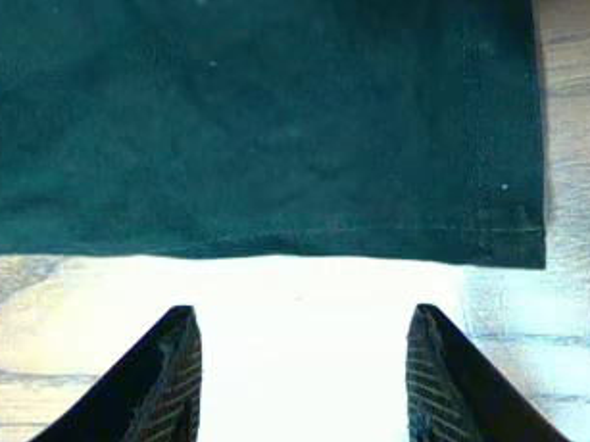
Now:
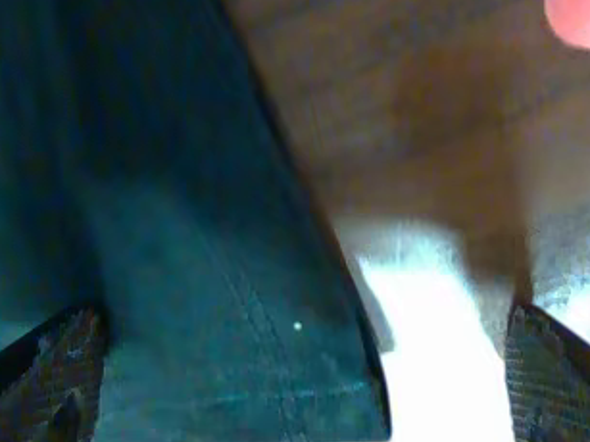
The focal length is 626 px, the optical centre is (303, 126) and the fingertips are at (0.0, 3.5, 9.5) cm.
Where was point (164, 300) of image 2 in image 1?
[424, 155]
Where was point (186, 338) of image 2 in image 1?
[428, 184]
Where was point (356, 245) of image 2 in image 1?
[555, 142]
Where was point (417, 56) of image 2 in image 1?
out of view
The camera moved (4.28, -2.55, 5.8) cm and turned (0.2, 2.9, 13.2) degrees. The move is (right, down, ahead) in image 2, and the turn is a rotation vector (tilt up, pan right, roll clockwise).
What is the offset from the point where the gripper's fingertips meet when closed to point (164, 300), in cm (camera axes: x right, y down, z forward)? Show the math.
In image 1: (424, 155)
Lens distortion: small
With the camera's turn undone = (424, 155) rotated by (-0.2, -2.9, -13.2) degrees = (395, 132)
Parallax in x = 395 - 164 = 231 px
Pixels from centre = 395 - 303 = 92 px
Depth = (focal length * move right - pixels from centre * move ahead) / parallax = (626 * 4.28 - 92 * 5.8) / 231 = (2679.28 - 533.6) / 231 = 2145.68 / 231 = 9.3 cm
Right of the camera = (x - centre x) * depth / focal length = (164 - 303) * 9.3 / 626 = -2.1 cm
Down from the camera = (y - centre y) * depth / focal length = (300 - 126) * 9.3 / 626 = 2.6 cm
From the fingertips = (right, down, depth) - fingertips = (-2.1, 2.6, 9.3) - (0.0, 3.5, 9.5) = (-2.1, -0.9, -0.2) cm
Between the fingers? maybe
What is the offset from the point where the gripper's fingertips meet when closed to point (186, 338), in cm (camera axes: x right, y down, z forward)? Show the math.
In image 1: (428, 184)
Lens distortion: small
With the camera's turn undone = (428, 184) rotated by (-0.2, -2.9, -13.2) degrees = (406, 159)
Parallax in x = 406 - 186 = 220 px
Pixels from centre = 406 - 303 = 103 px
Depth = (focal length * move right - pixels from centre * move ahead) / parallax = (626 * 4.28 - 103 * 5.8) / 220 = (2679.28 - 597.4) / 220 = 2081.88 / 220 = 9.5 cm
Right of the camera = (x - centre x) * depth / focal length = (186 - 303) * 9.5 / 626 = -1.8 cm
Down from the camera = (y - centre y) * depth / focal length = (338 - 126) * 9.5 / 626 = 3.2 cm
From the fingertips = (right, down, depth) - fingertips = (-1.8, 3.2, 9.5) - (0.0, 3.5, 9.5) = (-1.8, -0.3, 0.0) cm
Between the fingers? yes
